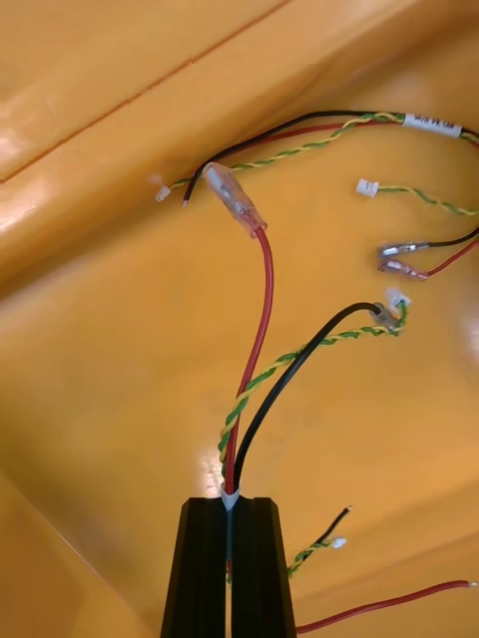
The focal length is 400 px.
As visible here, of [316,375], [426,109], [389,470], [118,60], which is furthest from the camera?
[389,470]

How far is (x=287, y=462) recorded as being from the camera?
22.2cm

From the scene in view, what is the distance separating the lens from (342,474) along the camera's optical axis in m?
0.23

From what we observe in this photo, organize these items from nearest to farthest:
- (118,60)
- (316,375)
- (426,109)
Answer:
(118,60)
(426,109)
(316,375)

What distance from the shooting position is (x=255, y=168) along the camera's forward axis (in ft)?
0.55

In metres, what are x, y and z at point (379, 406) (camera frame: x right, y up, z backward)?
(0.080, -0.047, -0.211)

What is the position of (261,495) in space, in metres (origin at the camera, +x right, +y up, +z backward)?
(0.018, -0.104, -0.230)

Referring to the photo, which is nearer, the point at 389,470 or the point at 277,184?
the point at 277,184

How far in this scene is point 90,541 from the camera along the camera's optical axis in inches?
9.47

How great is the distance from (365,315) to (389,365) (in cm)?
3.2

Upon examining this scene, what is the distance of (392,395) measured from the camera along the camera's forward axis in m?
0.21

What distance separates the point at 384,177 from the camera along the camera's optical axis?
17.1 centimetres

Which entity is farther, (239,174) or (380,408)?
(380,408)

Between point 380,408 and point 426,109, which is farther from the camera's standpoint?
point 380,408

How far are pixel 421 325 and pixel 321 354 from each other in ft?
0.17

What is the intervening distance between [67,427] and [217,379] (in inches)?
3.37

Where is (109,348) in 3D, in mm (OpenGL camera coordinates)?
(-60, -15, -196)

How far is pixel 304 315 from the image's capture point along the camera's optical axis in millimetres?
192

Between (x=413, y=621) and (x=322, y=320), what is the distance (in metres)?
0.20

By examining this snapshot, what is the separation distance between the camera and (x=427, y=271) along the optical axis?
0.18 meters

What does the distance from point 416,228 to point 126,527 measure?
231mm

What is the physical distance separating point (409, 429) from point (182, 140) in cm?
19.2

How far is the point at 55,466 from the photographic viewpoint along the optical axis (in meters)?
0.22
